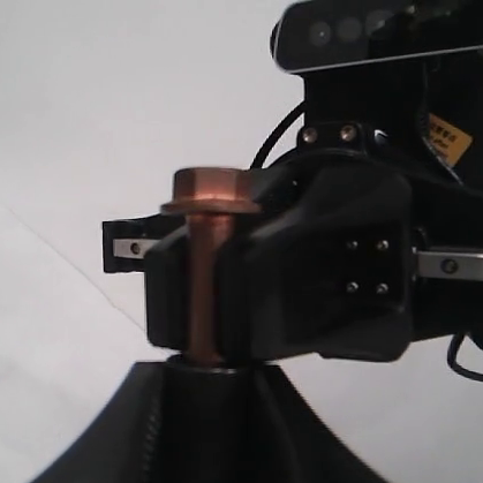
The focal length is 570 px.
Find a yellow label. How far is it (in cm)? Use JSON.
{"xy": [450, 141], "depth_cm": 17.9}
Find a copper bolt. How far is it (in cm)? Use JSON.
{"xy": [212, 195], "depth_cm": 10.7}
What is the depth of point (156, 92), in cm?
68.1
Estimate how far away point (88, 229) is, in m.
0.745
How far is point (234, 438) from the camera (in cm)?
10.5
